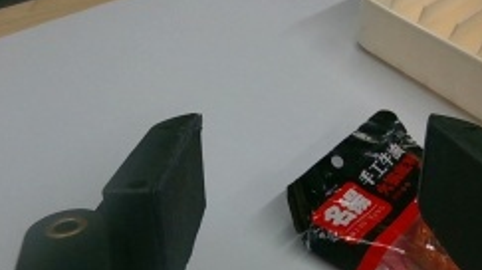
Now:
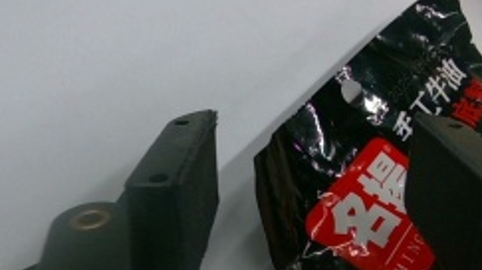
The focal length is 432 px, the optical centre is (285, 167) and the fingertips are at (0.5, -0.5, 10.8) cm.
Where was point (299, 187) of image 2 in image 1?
[308, 201]
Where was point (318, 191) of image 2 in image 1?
[318, 204]
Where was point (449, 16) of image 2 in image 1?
[391, 123]
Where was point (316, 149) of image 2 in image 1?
[317, 187]
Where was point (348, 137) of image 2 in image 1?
[334, 182]
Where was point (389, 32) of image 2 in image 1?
[359, 131]
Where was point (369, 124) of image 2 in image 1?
[345, 176]
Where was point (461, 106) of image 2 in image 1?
[399, 167]
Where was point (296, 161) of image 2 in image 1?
[308, 192]
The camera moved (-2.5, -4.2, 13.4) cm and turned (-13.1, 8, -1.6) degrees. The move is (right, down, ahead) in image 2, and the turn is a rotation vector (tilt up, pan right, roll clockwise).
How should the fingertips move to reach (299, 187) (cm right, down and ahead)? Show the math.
Match in image 1: (308, 201)
Lens distortion: small
Without the rotation = (308, 201) rotated by (13.1, -8, 1.6) degrees = (248, 101)
Parallax in y = 101 - 187 = -86 px
Pixels from centre = 101 - 167 = -66 px
Depth = (focal length · move down - pixels from centre · move ahead) / parallax = (432 · (-4.2) - (-66) · 13.4) / (-86) = (-1814.4 - (-884.4)) / (-86) = -930 / (-86) = 10.8 cm
Right of the camera = (x - centre x) · depth / focal length = (299 - 285) · 10.8 / 432 = 0.4 cm
Down from the camera = (y - centre y) · depth / focal length = (187 - 167) · 10.8 / 432 = 0.5 cm
From the fingertips = (right, down, depth) - fingertips = (0.4, 0.5, 10.8) - (0.5, -0.5, 10.8) = (-0.1, 1.0, 0.0) cm
Is that point where the fingertips would close? yes
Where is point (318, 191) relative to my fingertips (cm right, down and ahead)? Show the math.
Match in image 1: (318, 204)
Lens distortion: small
Without the rotation = (318, 204) rotated by (13.1, -8, 1.6) degrees = (258, 105)
Parallax in y = 105 - 191 = -86 px
Pixels from centre = 105 - 167 = -62 px
Depth = (focal length · move down - pixels from centre · move ahead) / parallax = (432 · (-4.2) - (-62) · 13.4) / (-86) = (-1814.4 - (-830.8)) / (-86) = -983.6 / (-86) = 11.4 cm
Right of the camera = (x - centre x) · depth / focal length = (318 - 285) · 11.4 / 432 = 0.9 cm
Down from the camera = (y - centre y) · depth / focal length = (191 - 167) · 11.4 / 432 = 0.6 cm
From the fingertips = (right, down, depth) - fingertips = (0.9, 0.6, 11.4) - (0.5, -0.5, 10.8) = (0.4, 1.1, 0.6) cm
Is that point where the fingertips would close? maybe
